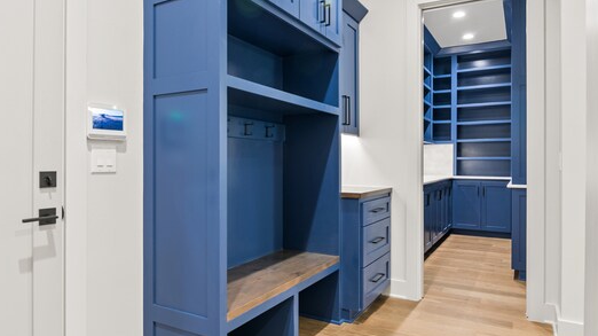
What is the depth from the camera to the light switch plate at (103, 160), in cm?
173.6
